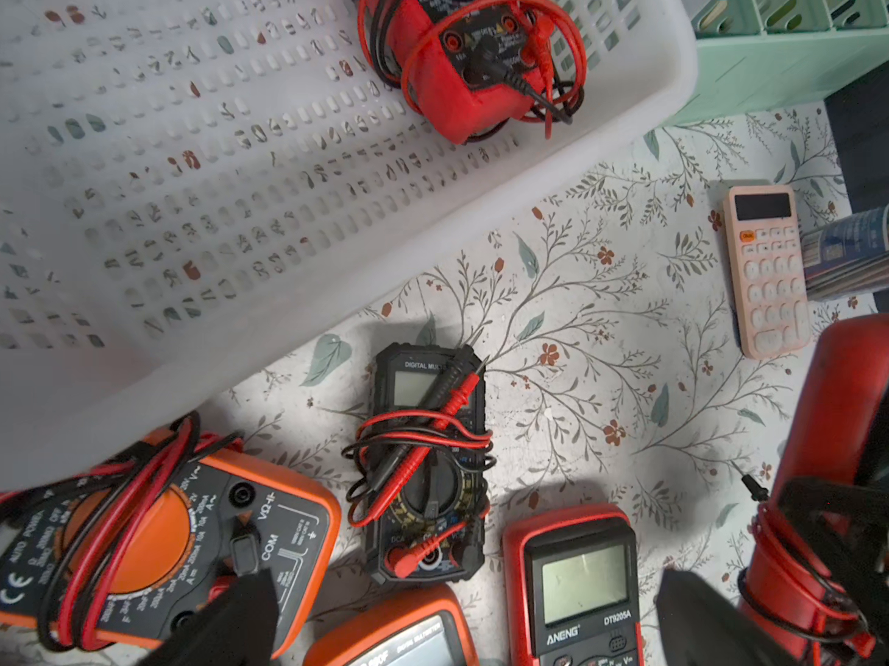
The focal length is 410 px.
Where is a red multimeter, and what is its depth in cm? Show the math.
Position in the image: (569, 550)
Edges: (509, 623), (638, 614)
Span in the image = sqrt((638 - 509)^2 + (623 - 614)^2) = 129 px
Real span ≈ 8.3 cm
Distance from the camera = focal length * real span / span in the image = 410 * 8.3 / 129 = 26.4 cm
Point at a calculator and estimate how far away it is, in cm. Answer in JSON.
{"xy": [760, 207], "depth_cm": 35.4}
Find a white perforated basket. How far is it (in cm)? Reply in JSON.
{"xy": [159, 177], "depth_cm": 21.1}
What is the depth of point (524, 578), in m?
0.24
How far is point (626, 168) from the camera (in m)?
0.33
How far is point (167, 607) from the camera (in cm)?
16.6
